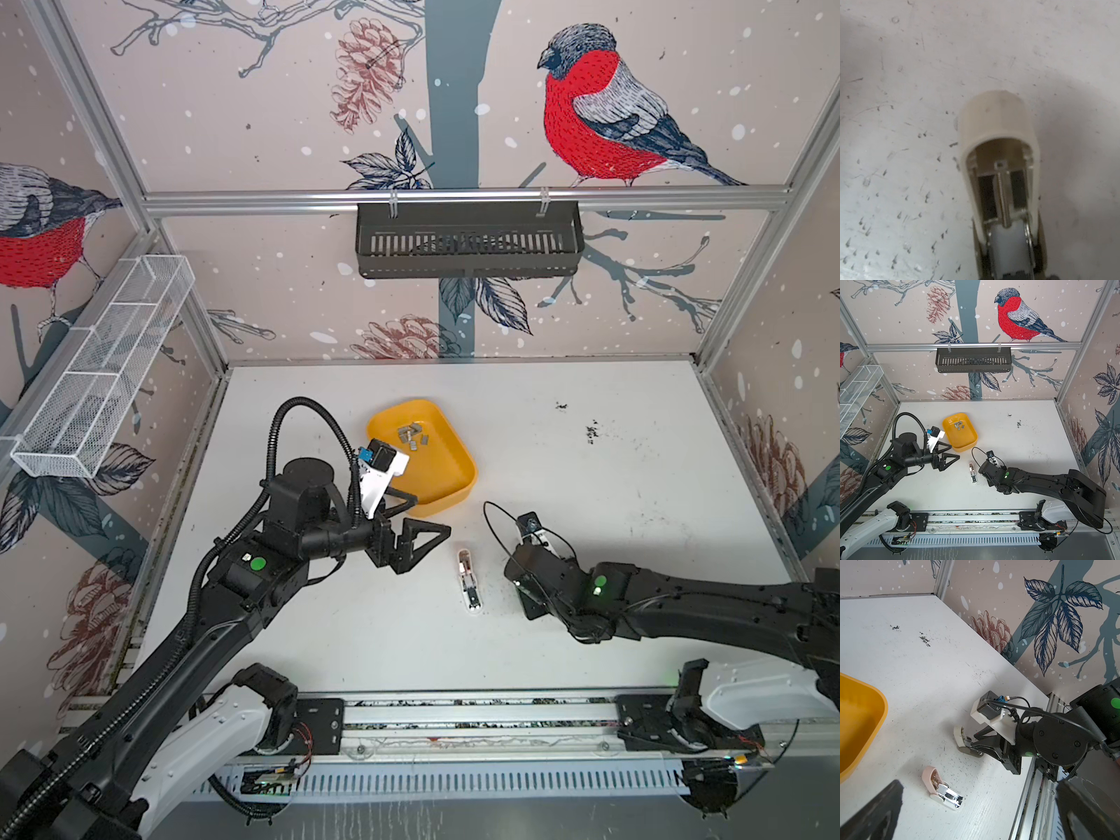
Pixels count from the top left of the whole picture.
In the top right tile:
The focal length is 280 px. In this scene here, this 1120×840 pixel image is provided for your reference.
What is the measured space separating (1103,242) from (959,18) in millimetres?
126

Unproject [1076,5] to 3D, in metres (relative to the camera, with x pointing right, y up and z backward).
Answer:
(0.053, 0.068, -0.145)

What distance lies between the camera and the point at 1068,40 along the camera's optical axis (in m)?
0.143

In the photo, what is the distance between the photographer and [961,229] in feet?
0.442

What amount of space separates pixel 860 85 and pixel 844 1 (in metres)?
0.042

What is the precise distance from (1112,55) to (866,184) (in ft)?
0.445

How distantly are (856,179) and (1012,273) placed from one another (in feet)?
0.267

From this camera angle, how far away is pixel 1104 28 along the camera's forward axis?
14.2cm

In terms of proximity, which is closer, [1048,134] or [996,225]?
[996,225]

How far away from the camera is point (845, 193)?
0.459 ft

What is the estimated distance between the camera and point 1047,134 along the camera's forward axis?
0.138 m

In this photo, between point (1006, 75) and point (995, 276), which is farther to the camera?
point (1006, 75)

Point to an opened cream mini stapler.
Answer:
[1001,159]

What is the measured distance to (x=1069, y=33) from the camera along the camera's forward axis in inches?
5.63

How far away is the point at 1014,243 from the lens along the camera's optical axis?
4.15 inches

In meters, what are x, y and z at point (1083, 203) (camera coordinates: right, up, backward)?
(0.051, -0.029, -0.133)

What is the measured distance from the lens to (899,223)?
137mm

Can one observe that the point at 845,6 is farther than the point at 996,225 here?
Yes
